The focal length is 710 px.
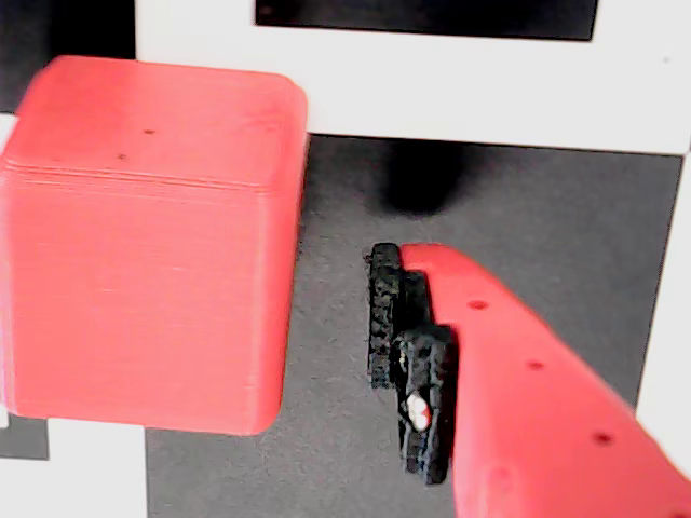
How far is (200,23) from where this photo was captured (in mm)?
93

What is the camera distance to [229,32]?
0.308 ft

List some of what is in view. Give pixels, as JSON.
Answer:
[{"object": "red cube", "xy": [147, 243]}]
